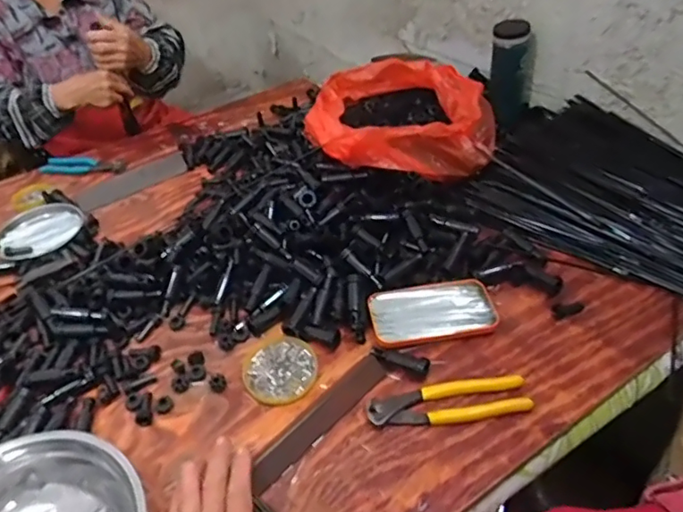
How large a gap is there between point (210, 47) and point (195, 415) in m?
1.715

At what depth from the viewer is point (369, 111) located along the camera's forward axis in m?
0.963

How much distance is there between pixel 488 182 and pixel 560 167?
0.113 metres

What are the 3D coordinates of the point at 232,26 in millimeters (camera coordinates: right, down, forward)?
(-398, -841, 1913)

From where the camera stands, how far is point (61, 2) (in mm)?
1201

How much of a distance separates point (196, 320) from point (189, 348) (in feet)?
0.163

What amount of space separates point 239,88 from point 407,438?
172.3 centimetres

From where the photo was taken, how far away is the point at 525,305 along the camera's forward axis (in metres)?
0.704

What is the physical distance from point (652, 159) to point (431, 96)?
34.2cm

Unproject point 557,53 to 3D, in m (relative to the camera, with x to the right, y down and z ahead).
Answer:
(0.379, -0.358, 0.955)

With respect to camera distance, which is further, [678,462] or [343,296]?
[678,462]

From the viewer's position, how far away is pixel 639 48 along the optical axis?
0.839 m

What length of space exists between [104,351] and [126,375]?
58 mm

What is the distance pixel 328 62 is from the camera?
1.636 m

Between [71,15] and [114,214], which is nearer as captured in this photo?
[114,214]

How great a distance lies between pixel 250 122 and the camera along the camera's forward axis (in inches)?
43.02

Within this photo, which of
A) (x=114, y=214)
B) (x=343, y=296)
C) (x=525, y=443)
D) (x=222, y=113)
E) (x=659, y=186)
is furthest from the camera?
(x=222, y=113)

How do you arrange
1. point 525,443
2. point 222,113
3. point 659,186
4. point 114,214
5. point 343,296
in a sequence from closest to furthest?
point 525,443, point 343,296, point 659,186, point 114,214, point 222,113

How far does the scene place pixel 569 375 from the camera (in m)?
0.615

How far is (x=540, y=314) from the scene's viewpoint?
67.5cm

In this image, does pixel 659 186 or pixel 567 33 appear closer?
pixel 659 186

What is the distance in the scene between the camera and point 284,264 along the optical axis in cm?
71.4

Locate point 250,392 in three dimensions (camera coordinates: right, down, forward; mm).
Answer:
(-102, 151, 616)
